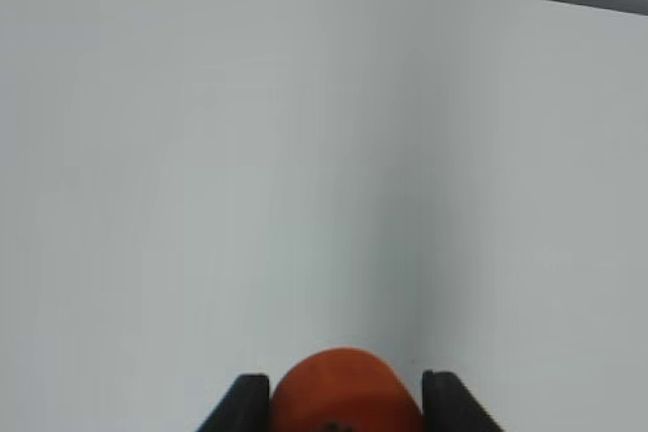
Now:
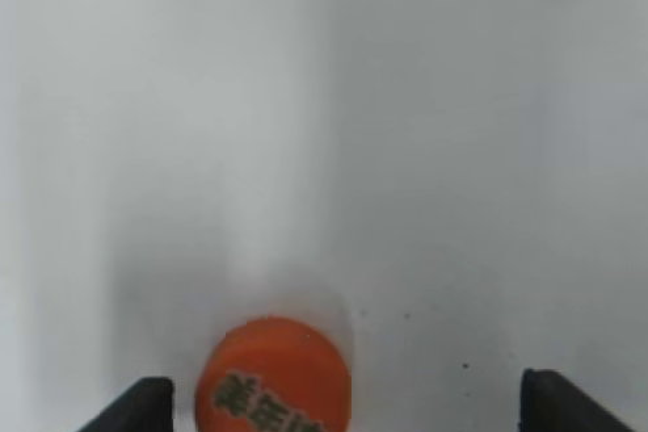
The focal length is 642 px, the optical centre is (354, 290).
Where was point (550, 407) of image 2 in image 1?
on the gripper
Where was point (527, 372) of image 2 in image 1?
on the gripper
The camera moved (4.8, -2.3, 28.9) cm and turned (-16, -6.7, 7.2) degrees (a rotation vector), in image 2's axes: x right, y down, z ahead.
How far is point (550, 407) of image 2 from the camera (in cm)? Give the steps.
Same point in image 1: it moves with the camera, so can't triangulate
Estimated depth ≈ 10.3 cm
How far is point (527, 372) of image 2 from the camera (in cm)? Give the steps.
Same point in image 1: it moves with the camera, so can't triangulate
Estimated depth ≈ 11.9 cm
